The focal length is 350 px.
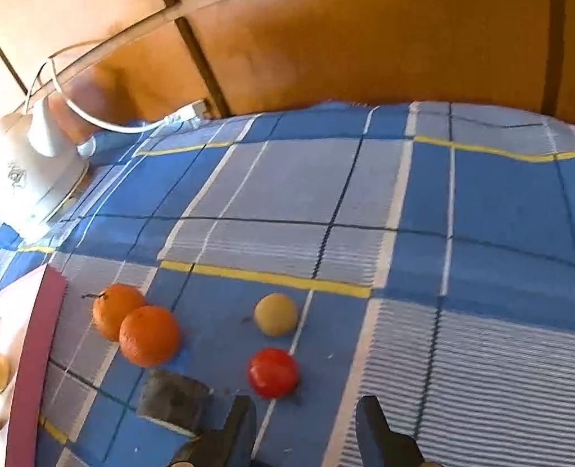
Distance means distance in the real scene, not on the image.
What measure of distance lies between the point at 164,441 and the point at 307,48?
1.240ft

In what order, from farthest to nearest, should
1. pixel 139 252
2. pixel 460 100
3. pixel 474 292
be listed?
1. pixel 460 100
2. pixel 139 252
3. pixel 474 292

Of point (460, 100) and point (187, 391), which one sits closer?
point (187, 391)

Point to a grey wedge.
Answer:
(172,401)

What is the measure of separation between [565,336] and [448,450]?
0.307ft

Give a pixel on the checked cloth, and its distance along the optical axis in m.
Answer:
[509, 257], 0.182 m

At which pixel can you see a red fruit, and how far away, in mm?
[273, 372], 159 mm

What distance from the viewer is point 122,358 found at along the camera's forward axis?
0.214 meters

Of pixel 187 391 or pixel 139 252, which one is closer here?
pixel 187 391

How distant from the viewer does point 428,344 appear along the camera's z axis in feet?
0.534

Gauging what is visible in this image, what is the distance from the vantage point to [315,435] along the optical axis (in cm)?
14.7

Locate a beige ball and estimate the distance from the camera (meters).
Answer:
[276,314], 0.186 meters

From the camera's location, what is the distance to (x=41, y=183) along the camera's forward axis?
0.369m

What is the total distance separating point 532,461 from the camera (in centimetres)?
10.4

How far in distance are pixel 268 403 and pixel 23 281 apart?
0.293m

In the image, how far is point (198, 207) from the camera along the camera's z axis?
298 millimetres

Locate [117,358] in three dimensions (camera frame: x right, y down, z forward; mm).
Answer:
(-124, 83, 215)

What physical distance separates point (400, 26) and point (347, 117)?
115 mm

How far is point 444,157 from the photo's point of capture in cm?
25.7

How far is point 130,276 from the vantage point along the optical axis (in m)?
0.267

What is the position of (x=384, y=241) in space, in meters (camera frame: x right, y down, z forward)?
(0.062, 0.004, 0.215)
